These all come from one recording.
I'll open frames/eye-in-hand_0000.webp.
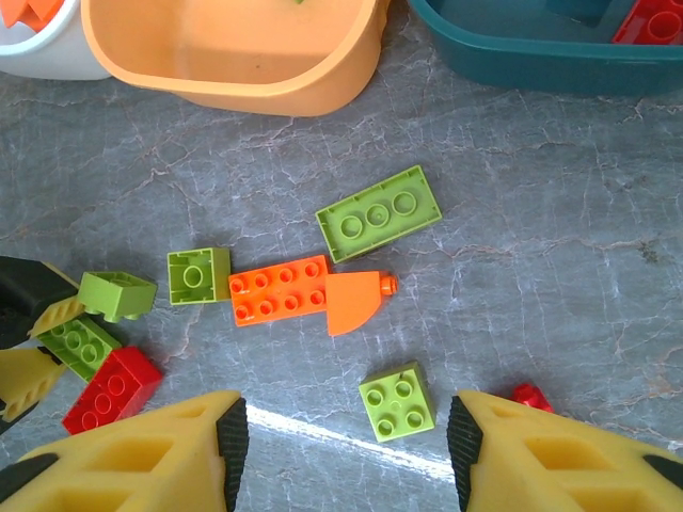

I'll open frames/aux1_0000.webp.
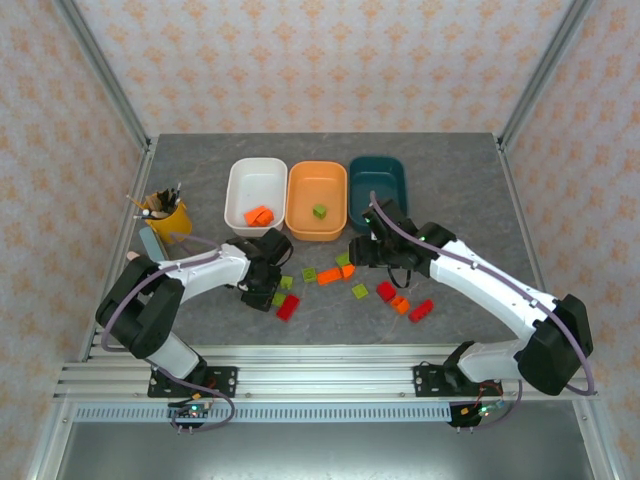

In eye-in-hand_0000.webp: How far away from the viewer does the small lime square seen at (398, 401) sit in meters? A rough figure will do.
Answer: Approximately 0.21 metres.
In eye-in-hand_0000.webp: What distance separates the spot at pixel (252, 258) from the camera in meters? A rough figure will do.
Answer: Approximately 0.26 metres.
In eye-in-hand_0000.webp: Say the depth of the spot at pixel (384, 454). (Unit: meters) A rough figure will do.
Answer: Approximately 0.23 metres.
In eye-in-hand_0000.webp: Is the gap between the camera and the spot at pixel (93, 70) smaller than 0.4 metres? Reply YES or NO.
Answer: YES.
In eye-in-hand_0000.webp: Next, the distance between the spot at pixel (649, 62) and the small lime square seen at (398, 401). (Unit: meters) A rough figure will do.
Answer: Approximately 0.18 metres.
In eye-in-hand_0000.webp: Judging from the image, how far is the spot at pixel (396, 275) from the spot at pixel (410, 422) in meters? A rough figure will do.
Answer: Approximately 0.08 metres.
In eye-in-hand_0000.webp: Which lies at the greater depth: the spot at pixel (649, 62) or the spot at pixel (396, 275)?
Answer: The spot at pixel (396, 275).
